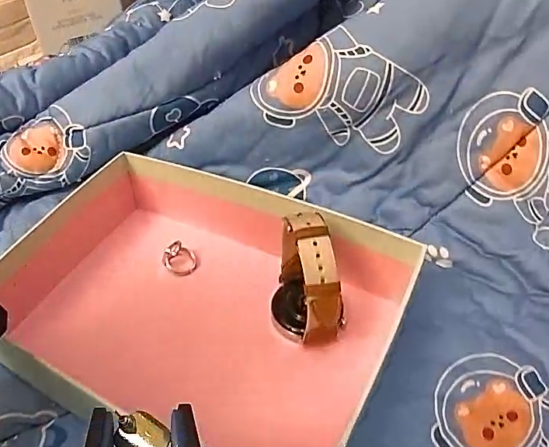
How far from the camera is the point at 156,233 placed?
312mm

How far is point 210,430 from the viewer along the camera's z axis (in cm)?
21.0

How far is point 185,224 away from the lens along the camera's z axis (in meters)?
0.318

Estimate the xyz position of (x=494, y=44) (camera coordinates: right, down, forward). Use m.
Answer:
(0.143, -0.113, 0.262)

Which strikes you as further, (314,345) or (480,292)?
(480,292)

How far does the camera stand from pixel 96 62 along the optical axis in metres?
0.357

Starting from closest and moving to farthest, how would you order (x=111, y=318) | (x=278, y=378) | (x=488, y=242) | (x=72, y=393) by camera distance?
1. (x=72, y=393)
2. (x=278, y=378)
3. (x=111, y=318)
4. (x=488, y=242)

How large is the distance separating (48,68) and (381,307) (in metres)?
0.305

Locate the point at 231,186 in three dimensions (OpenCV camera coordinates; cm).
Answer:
(-2.5, -2.1, 27.8)

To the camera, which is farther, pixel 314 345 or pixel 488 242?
pixel 488 242

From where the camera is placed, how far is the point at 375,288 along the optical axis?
27.3 cm

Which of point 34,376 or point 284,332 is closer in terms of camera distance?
point 34,376

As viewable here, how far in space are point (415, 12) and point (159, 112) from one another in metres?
0.190

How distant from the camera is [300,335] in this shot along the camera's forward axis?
247 mm

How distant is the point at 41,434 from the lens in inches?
7.84

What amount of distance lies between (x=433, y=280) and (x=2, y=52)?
3.740 ft

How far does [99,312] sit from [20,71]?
0.220m

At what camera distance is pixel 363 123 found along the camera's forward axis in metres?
0.305

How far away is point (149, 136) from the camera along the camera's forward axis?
343mm

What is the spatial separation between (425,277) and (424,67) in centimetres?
12.7

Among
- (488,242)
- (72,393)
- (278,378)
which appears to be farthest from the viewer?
(488,242)

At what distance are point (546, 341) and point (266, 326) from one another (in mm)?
173

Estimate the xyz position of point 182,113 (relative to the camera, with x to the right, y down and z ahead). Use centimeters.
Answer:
(-6.4, -8.1, 34.0)
